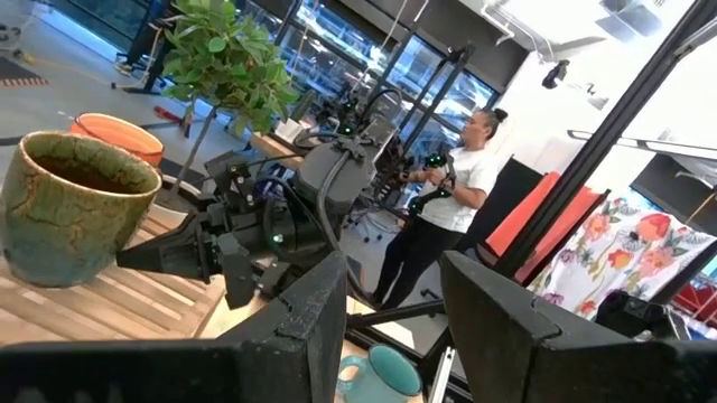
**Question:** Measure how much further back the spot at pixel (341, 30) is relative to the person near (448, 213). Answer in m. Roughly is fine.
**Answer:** 2.2 m.

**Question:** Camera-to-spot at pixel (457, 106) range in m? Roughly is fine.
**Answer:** 5.1 m.

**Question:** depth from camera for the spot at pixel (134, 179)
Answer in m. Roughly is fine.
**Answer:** 0.4 m.

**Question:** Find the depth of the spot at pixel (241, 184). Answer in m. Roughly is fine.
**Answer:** 0.3 m.

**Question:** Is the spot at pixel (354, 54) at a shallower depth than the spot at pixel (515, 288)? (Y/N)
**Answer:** N.

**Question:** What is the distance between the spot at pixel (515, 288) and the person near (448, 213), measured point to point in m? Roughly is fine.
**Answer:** 2.5 m.

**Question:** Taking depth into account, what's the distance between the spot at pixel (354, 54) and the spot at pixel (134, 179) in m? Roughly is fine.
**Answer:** 4.8 m.

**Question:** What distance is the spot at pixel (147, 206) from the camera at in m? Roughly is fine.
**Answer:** 0.3 m.

